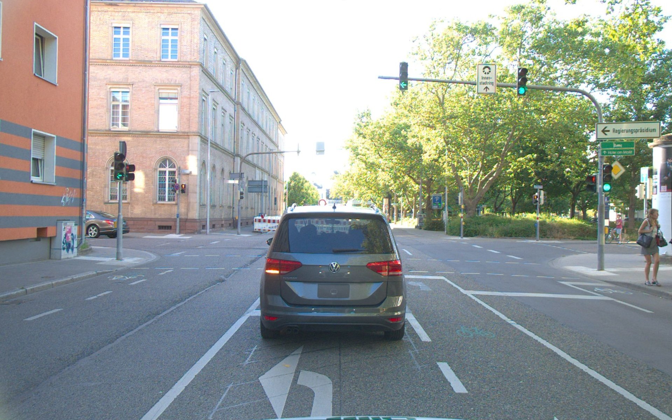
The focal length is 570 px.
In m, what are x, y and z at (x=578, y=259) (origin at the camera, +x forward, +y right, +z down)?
(20.64, 8.66, 1.82)

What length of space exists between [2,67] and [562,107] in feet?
106

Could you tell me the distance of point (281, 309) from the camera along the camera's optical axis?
6046mm

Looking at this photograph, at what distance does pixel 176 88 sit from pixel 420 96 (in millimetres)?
16371

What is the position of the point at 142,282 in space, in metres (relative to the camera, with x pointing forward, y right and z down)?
(12.35, -4.35, 1.59)

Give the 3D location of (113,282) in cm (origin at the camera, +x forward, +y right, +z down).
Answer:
(1240, -500, 159)

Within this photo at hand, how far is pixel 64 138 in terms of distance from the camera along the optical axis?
16863 millimetres

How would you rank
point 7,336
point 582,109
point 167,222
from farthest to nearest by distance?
point 582,109 > point 167,222 > point 7,336

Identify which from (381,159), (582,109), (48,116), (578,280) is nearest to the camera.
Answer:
(578,280)

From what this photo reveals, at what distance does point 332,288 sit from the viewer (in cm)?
607

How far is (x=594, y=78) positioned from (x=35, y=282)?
1469 inches

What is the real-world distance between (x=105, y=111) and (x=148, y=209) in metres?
6.43

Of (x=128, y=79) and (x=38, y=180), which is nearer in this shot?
(x=38, y=180)

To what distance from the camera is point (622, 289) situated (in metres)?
12.9

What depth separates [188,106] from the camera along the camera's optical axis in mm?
35179

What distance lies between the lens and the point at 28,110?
14.9 metres

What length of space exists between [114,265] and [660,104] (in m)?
36.5

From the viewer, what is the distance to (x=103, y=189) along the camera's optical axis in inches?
1380

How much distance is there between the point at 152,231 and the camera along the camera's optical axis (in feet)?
115

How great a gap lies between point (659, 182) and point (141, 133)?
28.2m

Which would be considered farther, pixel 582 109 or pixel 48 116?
pixel 582 109

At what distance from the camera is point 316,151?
38.9m

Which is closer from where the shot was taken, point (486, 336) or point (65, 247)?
point (486, 336)
